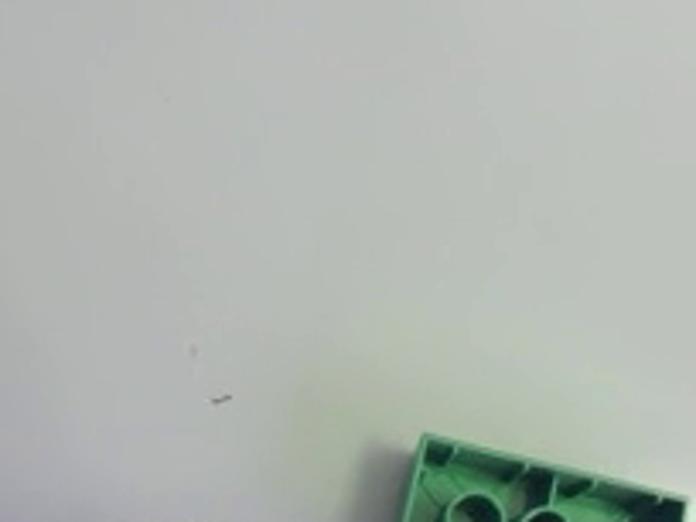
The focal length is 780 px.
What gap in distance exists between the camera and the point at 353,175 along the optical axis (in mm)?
213

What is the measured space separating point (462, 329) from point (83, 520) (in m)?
0.11

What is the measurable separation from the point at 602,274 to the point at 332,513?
0.314ft

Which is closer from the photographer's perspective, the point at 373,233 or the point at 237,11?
the point at 373,233

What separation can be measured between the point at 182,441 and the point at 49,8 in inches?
6.04

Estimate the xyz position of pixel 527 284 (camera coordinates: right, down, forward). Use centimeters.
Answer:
(4.7, 0.6, 20.1)

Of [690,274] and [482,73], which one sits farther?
[482,73]

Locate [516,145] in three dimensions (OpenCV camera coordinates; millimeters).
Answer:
(48, -34, 219)

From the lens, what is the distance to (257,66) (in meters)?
0.23

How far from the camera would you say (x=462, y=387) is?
0.19 meters

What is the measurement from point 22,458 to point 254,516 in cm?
6.2

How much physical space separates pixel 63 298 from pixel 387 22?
0.13m

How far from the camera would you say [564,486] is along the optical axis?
160 mm

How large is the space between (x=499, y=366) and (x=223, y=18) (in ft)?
0.45

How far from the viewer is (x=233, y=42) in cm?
23.2

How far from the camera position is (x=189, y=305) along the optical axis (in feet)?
0.65

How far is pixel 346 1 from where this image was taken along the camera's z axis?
0.787 feet

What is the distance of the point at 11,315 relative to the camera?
19.5 centimetres

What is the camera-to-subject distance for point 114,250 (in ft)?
0.67

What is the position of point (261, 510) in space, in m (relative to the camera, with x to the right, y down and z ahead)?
(-0.021, 0.058, 0.176)

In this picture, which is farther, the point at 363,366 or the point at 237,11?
the point at 237,11
